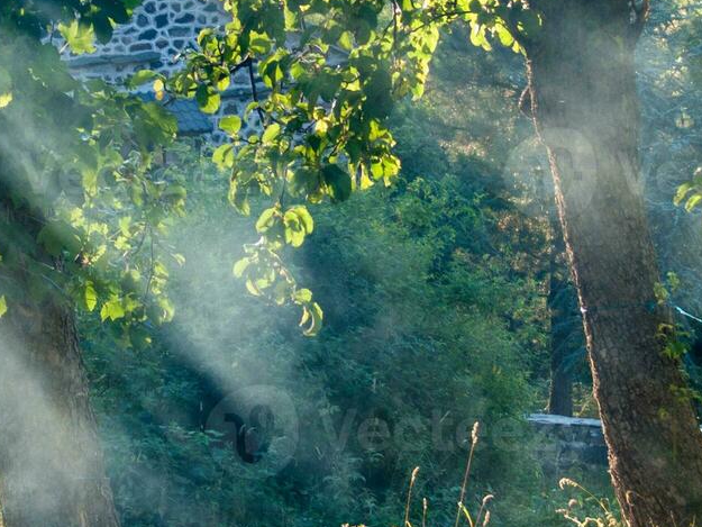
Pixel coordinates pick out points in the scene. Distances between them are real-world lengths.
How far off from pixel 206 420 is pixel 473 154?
571 inches

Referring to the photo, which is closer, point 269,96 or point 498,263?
point 269,96

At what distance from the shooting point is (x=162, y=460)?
12799 mm

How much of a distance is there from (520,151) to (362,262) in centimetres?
1228

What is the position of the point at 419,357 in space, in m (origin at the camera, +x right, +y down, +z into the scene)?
(0.74, 1.03, 14.95)

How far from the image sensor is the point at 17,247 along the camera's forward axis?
546 centimetres

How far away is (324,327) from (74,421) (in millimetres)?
8203

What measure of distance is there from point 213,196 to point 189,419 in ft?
7.56

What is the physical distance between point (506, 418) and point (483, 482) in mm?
844

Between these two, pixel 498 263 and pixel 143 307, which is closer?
pixel 143 307

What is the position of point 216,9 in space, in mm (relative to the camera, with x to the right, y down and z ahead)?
(-1910, -3606, 18935)

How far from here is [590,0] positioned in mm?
7673

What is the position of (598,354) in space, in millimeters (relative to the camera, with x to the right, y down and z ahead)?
(1398, 514, 7844)

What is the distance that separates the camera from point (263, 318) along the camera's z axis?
13631 millimetres

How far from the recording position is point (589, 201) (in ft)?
25.5

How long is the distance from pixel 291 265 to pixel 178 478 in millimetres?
2654

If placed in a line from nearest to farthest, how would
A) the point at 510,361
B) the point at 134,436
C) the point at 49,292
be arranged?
1. the point at 49,292
2. the point at 134,436
3. the point at 510,361

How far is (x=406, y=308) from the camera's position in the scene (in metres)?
15.1

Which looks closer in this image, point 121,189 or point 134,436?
point 121,189

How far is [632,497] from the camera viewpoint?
7796 millimetres

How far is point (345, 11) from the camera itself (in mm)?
6505

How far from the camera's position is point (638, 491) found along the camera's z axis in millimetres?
7753

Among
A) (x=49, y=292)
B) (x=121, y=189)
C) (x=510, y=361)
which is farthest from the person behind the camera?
(x=510, y=361)
